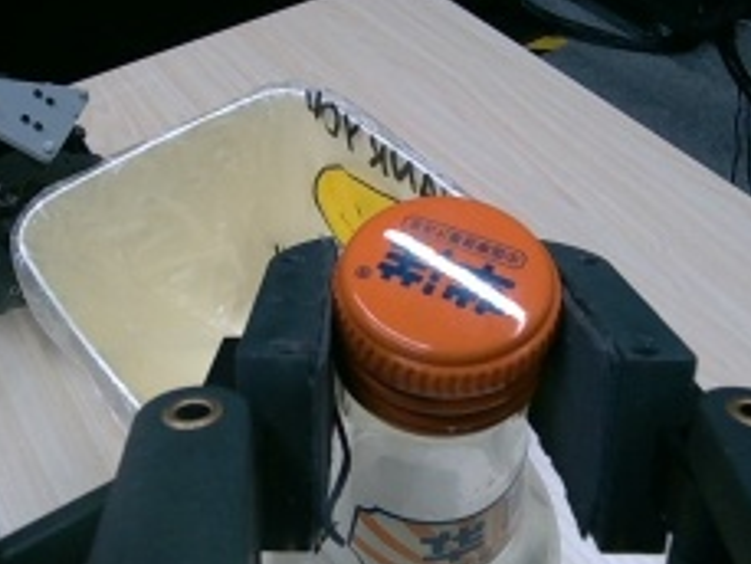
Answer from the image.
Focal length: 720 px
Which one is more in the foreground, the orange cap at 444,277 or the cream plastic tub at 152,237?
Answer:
the orange cap
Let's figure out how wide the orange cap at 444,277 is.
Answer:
1.0 inches
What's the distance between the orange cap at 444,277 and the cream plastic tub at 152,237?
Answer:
11.3 inches
